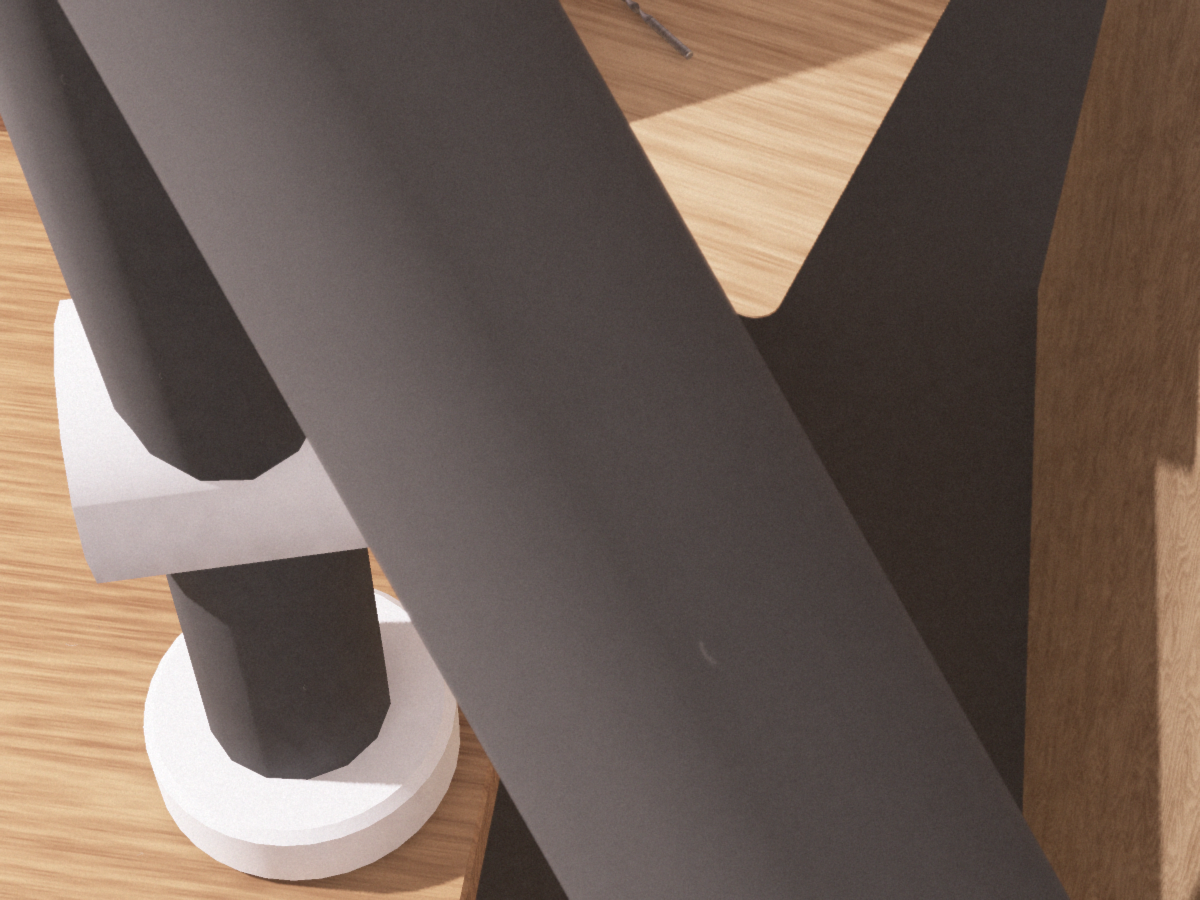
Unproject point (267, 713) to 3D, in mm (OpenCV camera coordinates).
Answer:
(-115, 91, 730)

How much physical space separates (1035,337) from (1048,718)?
1.675 ft

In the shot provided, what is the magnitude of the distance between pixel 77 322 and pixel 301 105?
1.135 ft

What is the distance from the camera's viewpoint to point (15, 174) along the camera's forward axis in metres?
1.007

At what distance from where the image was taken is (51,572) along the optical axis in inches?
34.06

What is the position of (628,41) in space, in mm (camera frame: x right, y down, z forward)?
(14, -205, 1063)

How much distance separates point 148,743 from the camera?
2.555 feet

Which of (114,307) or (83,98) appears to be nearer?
(83,98)

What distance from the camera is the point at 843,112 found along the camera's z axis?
103.1cm

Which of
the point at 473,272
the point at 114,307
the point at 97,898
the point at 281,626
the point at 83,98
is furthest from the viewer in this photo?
the point at 97,898

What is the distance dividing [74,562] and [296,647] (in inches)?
8.03

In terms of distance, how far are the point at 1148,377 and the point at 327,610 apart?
0.767 metres

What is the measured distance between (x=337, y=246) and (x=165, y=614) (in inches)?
22.70

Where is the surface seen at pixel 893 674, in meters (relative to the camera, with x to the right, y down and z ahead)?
(0.043, 0.033, 0.311)

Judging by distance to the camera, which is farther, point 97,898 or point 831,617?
point 97,898

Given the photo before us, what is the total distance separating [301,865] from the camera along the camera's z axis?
2.515 feet

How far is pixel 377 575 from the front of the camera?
86.4cm

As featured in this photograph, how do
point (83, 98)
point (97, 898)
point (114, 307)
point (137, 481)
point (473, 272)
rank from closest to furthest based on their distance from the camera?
point (473, 272)
point (83, 98)
point (114, 307)
point (137, 481)
point (97, 898)

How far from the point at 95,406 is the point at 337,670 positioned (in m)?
0.153

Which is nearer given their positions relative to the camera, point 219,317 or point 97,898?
point 219,317

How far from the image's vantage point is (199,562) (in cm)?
64.1

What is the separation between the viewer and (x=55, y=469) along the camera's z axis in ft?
2.945

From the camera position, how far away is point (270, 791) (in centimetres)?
76.3
